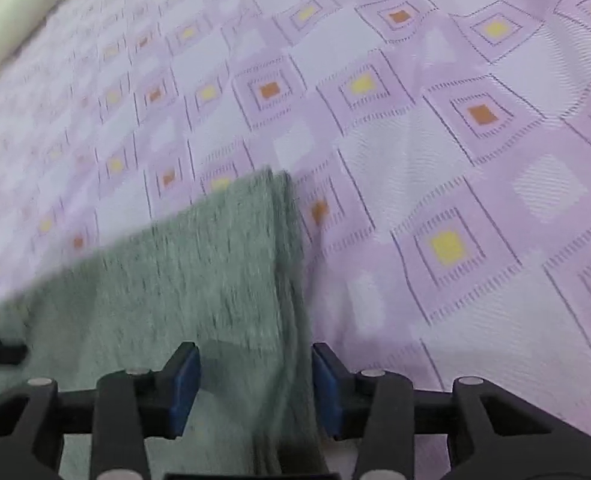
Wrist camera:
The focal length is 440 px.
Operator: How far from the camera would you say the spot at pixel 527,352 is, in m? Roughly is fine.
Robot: 0.11 m.
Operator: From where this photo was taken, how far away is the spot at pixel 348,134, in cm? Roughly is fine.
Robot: I'd estimate 18 cm.
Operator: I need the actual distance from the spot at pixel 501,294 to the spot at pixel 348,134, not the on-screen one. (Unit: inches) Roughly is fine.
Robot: The distance is about 4 in.
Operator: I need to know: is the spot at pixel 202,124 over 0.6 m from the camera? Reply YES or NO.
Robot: NO.
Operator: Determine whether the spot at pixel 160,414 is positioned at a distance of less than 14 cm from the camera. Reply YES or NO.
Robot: YES.
